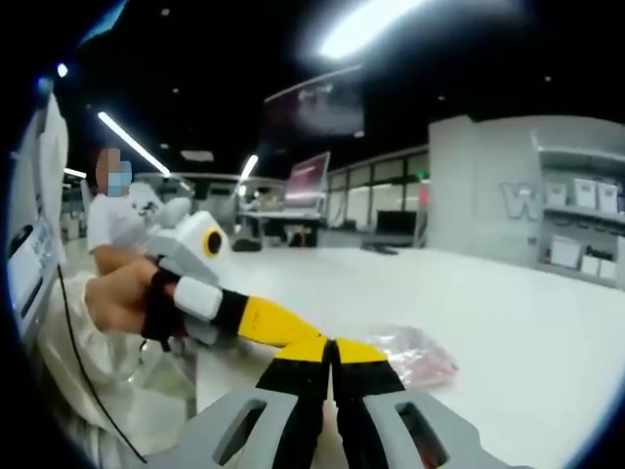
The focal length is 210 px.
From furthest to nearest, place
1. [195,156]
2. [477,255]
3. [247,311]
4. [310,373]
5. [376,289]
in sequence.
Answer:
[195,156] → [477,255] → [376,289] → [247,311] → [310,373]

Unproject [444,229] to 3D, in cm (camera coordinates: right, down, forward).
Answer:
(168.1, -21.0, 259.4)

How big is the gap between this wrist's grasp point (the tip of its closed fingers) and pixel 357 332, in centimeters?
9.2

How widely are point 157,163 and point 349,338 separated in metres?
6.97

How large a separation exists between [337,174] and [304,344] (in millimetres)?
5675

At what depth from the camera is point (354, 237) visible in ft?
8.33

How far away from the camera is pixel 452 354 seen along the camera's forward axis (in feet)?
0.51

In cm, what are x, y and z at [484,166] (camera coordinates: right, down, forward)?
(216.7, -105.8, 206.7)

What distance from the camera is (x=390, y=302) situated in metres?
0.30

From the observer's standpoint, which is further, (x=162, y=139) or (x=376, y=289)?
(x=162, y=139)

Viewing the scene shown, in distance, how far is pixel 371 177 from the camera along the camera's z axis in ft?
15.13

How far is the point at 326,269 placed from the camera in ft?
1.62

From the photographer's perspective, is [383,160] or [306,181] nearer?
[306,181]

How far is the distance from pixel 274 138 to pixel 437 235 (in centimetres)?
260.6

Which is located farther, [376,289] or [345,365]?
[376,289]

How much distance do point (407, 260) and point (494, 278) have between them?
13.19 inches

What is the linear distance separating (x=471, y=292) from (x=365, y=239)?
2.15 meters

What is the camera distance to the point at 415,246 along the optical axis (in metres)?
2.85

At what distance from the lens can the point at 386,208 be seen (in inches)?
171.43

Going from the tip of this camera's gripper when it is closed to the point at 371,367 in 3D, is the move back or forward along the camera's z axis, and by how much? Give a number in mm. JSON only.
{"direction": "back", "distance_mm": 51}

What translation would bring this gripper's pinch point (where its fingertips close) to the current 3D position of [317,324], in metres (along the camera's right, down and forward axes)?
(-0.021, 0.035, 0.092)

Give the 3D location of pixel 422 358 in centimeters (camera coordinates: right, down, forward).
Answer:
(8.5, 10.1, 14.9)

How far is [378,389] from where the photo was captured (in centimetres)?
6.2

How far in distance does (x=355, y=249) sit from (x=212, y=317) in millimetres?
827

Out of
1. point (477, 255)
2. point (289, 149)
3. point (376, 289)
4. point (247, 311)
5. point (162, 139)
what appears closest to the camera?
point (247, 311)

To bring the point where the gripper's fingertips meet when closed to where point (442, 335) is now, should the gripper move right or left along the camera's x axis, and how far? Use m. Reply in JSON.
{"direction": "right", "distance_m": 0.123}

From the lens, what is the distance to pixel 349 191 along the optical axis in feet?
16.87
